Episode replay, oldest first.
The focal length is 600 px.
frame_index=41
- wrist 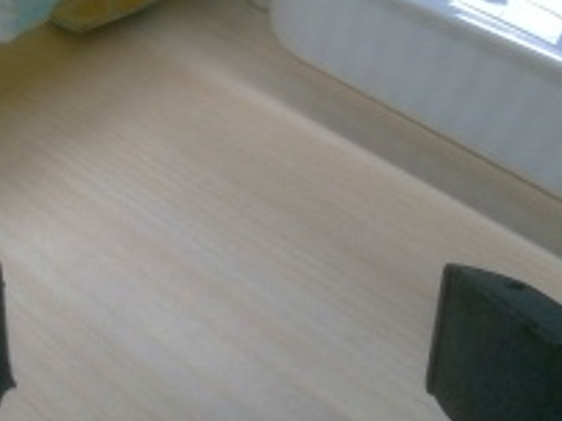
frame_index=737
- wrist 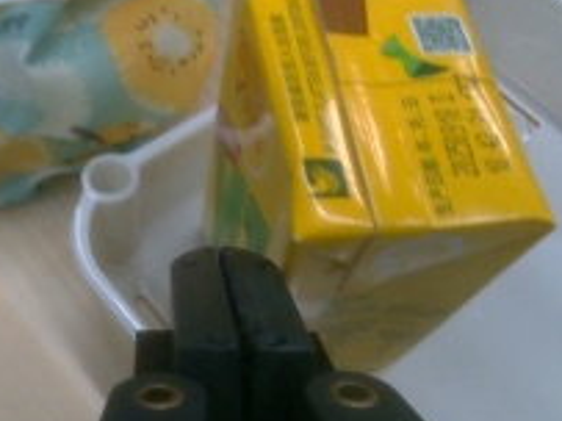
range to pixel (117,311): 148 millimetres
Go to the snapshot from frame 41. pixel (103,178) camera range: 159 millimetres
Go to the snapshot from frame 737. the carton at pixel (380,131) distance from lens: 101 millimetres
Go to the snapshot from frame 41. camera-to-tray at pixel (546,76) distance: 147 millimetres
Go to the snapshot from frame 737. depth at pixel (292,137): 99 millimetres
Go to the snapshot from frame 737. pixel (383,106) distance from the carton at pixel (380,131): 5 millimetres
